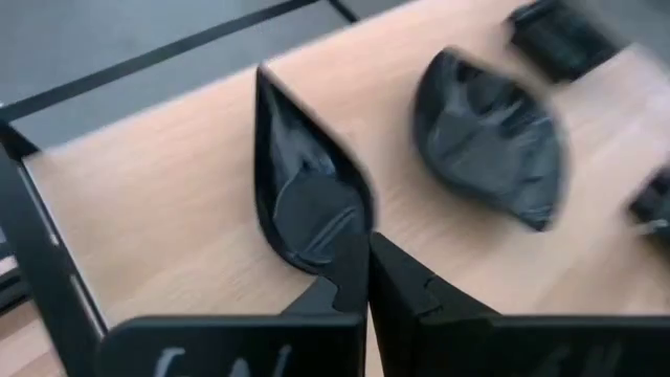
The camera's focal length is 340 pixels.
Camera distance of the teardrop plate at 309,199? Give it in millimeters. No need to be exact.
Around 153 millimeters.
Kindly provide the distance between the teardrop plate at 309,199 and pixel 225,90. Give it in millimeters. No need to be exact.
83 millimeters
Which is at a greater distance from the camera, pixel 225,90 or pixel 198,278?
Pixel 225,90 is farther.
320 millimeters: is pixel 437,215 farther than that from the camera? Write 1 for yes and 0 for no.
0
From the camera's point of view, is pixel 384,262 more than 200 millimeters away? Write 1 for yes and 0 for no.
0
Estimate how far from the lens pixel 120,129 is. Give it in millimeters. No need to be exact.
Looks like 165 millimeters.
